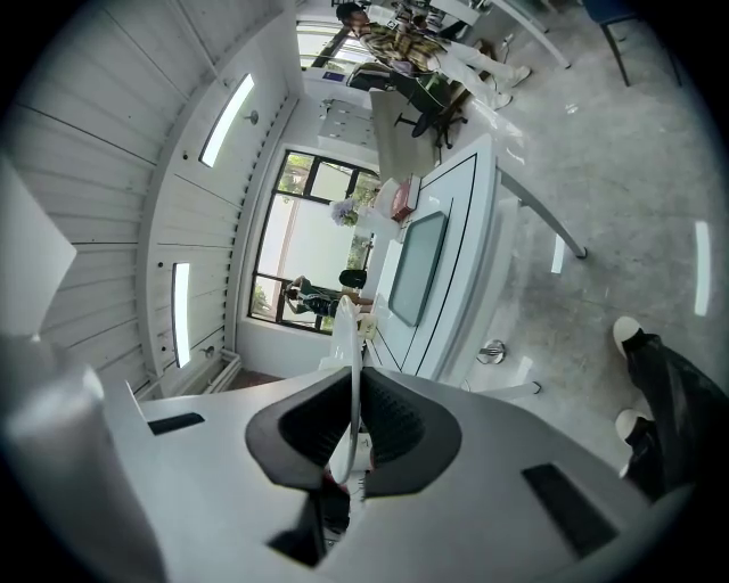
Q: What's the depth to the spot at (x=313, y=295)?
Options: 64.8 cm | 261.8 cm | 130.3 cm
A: 261.8 cm
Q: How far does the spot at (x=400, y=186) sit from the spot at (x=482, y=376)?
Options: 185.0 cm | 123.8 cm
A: 123.8 cm
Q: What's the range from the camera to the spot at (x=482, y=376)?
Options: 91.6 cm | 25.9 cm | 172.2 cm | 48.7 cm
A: 91.6 cm
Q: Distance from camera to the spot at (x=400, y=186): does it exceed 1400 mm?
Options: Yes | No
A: No
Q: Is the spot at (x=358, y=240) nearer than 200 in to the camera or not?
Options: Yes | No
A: Yes
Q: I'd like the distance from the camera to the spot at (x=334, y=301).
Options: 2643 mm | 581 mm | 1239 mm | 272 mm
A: 2643 mm
